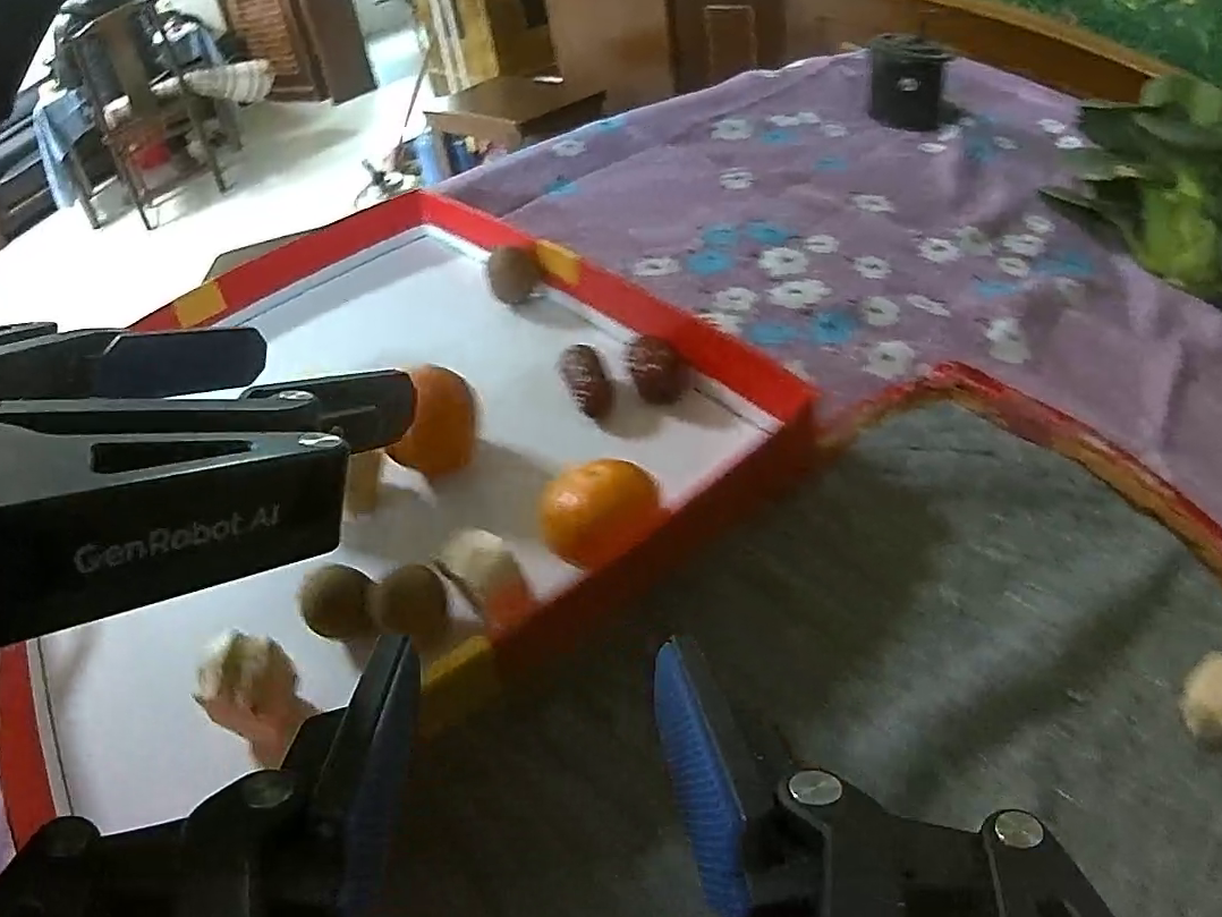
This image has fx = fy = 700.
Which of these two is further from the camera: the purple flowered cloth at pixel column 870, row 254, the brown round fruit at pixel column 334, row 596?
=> the purple flowered cloth
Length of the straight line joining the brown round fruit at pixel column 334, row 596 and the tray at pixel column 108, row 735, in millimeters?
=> 91 millimeters
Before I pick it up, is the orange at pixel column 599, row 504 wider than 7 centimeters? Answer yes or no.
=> no
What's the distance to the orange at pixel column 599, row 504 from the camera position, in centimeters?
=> 17.9 centimeters
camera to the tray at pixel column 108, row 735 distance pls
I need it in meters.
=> 0.176 meters
